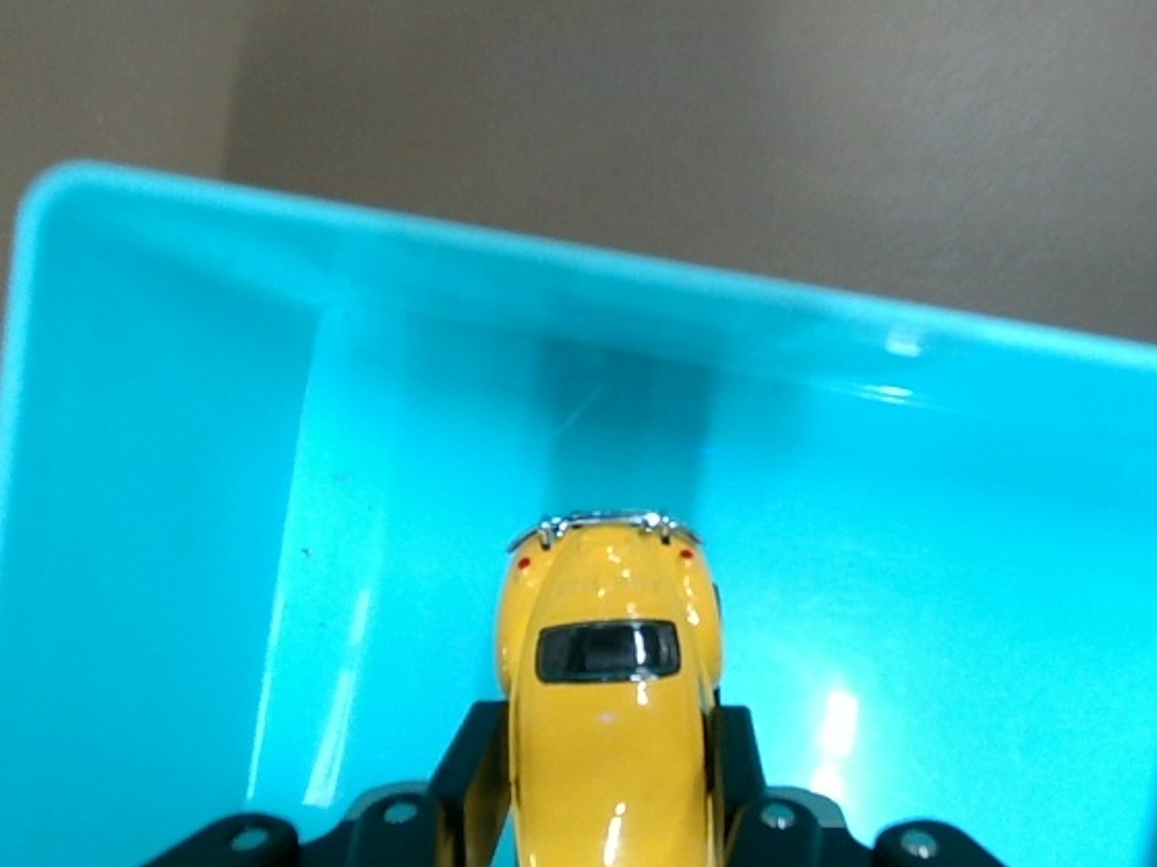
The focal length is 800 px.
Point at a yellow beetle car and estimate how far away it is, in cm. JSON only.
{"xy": [609, 623], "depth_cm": 14.8}
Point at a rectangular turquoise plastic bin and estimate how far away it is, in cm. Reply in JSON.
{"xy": [1019, 555], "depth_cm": 24.6}
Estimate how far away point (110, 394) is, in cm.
17.3
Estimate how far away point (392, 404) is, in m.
0.256
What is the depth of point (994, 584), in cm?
24.7
